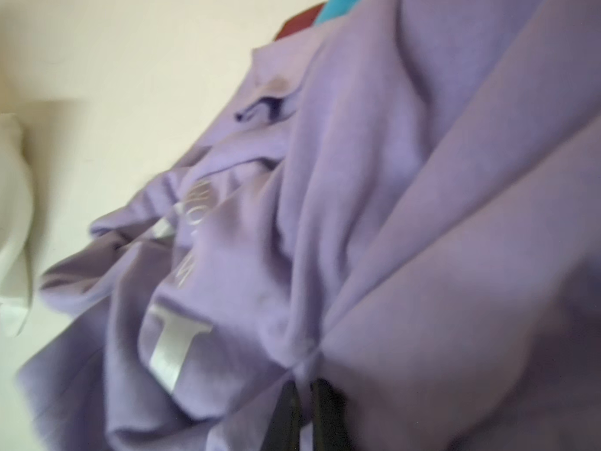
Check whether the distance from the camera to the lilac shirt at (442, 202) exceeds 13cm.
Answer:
No.
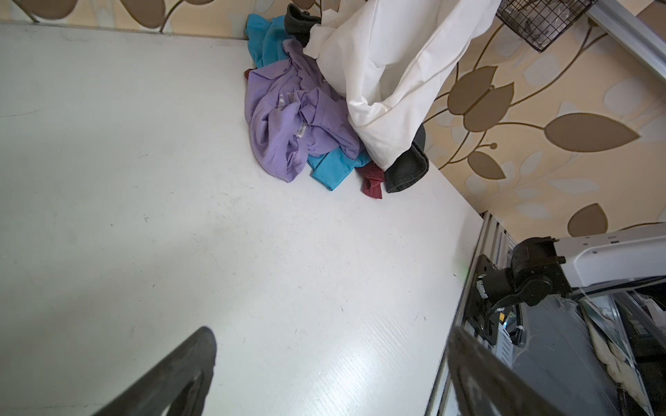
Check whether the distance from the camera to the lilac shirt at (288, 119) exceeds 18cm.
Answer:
Yes.
